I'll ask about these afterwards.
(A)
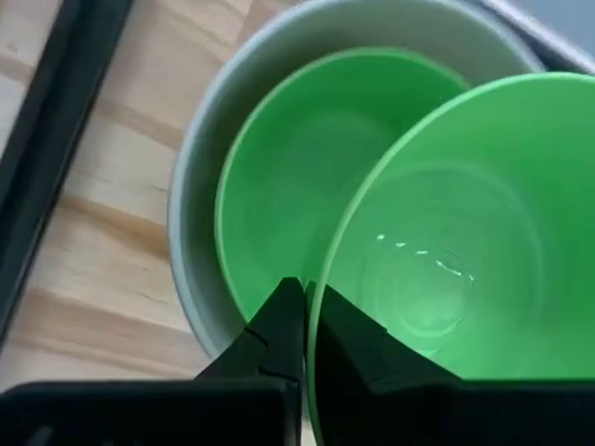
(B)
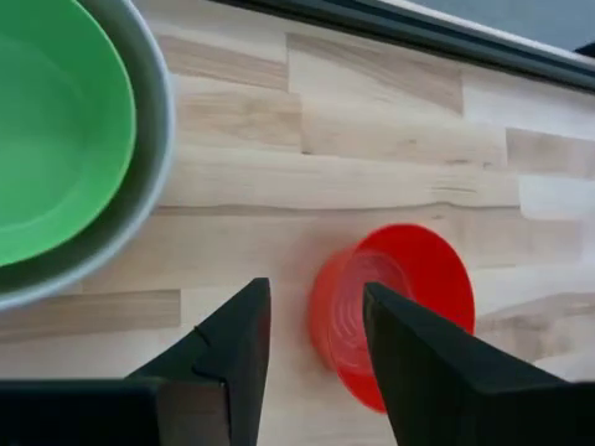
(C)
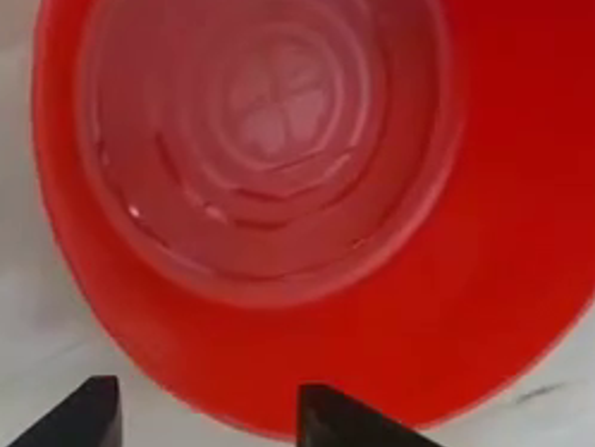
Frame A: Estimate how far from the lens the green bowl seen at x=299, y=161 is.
18.1cm.

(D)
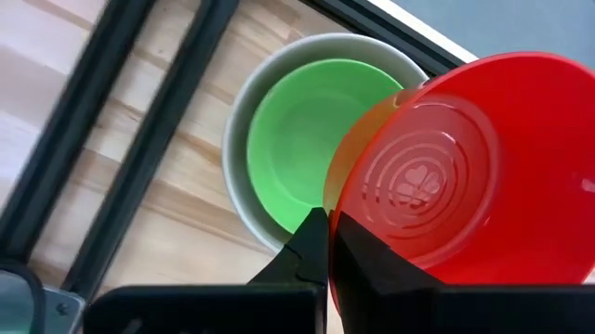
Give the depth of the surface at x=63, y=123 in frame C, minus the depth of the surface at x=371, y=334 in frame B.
4.9cm.

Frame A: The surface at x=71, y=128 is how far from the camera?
15.4cm.

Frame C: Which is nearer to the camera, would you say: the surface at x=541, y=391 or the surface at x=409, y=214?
The surface at x=409, y=214.

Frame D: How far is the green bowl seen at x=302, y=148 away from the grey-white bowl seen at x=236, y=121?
7.8cm.

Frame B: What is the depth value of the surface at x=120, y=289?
22.7cm.

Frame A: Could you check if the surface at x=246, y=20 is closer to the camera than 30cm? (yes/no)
Yes.

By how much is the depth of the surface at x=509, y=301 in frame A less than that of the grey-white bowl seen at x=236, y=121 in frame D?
3.6cm.

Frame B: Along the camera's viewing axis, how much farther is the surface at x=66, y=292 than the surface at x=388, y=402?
12.6cm.

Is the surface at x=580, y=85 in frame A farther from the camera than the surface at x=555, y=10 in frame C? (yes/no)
No.

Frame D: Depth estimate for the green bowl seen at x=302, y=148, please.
24.8cm.

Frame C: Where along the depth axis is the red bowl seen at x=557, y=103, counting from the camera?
17.4cm.

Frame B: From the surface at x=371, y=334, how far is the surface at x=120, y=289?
17.6cm.

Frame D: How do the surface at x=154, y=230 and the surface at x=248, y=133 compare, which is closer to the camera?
The surface at x=248, y=133.

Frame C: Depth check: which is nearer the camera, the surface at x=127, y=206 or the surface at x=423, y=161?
The surface at x=127, y=206.

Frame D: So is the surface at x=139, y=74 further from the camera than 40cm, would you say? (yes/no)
No.

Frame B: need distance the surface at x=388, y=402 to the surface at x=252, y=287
4.1cm.

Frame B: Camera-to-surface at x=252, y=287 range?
10.1cm.

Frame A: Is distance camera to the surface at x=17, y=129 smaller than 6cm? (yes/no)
No.

